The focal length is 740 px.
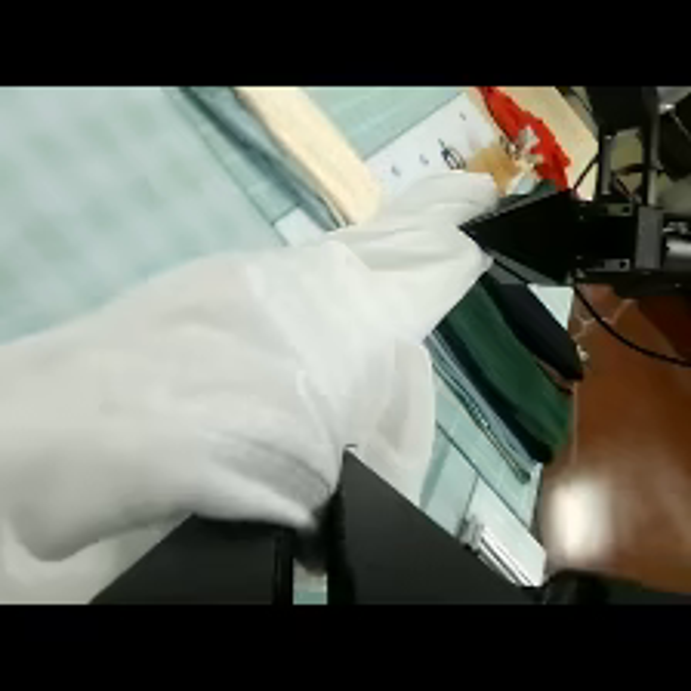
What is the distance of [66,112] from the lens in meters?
0.786

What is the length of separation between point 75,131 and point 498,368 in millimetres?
668

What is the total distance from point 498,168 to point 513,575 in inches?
43.77

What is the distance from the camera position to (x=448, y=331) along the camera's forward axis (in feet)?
3.536

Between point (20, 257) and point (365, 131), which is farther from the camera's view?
point (365, 131)

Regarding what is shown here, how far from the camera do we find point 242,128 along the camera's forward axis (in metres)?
0.984

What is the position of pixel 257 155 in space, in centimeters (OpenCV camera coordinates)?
(-8.7, -27.4, 100.6)

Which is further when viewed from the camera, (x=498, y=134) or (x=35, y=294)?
(x=498, y=134)

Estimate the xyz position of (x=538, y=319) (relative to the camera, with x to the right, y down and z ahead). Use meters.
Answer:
(0.376, -0.066, 1.288)

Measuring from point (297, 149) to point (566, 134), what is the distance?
175.2cm

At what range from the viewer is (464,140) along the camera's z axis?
5.552 ft

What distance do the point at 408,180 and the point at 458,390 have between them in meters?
0.474

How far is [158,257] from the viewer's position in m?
0.771

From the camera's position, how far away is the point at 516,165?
72.54 inches

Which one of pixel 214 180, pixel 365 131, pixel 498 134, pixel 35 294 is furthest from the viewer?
pixel 498 134

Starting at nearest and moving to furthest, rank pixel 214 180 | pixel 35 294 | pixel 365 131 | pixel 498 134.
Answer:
pixel 35 294 → pixel 214 180 → pixel 365 131 → pixel 498 134

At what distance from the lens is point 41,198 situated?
2.296 ft

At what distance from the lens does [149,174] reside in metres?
0.828

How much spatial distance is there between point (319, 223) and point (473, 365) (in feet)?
1.000

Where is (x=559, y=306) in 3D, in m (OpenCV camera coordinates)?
(0.491, -0.104, 1.528)

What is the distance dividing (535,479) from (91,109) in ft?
2.527

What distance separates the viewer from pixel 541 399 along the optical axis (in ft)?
3.733

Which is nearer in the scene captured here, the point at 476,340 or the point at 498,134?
the point at 476,340
